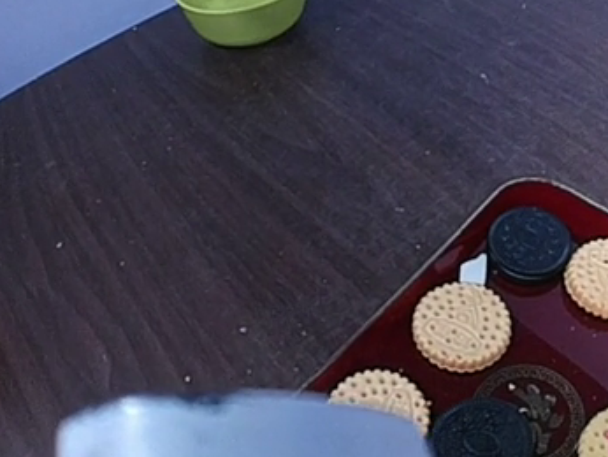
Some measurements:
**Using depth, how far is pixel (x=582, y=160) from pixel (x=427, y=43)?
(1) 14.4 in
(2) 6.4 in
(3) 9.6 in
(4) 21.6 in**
2

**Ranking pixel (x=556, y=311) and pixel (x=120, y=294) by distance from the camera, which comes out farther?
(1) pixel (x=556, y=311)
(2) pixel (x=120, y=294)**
2

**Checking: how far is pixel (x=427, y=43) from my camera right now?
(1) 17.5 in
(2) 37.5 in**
1

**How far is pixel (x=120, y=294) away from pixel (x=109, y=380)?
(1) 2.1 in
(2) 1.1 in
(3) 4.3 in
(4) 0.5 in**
1

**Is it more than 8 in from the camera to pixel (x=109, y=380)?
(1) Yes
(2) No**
1

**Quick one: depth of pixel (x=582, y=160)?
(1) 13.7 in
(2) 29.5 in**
1

